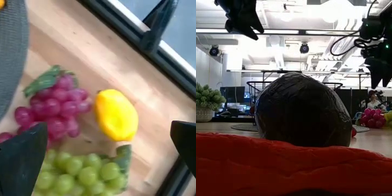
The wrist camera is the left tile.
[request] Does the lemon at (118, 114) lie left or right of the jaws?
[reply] Right.
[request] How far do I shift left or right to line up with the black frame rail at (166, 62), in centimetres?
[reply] Right by 9.4 centimetres.
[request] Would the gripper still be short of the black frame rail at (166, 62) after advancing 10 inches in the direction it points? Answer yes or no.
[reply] No.
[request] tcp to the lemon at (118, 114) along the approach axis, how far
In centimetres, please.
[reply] 9.3 centimetres.
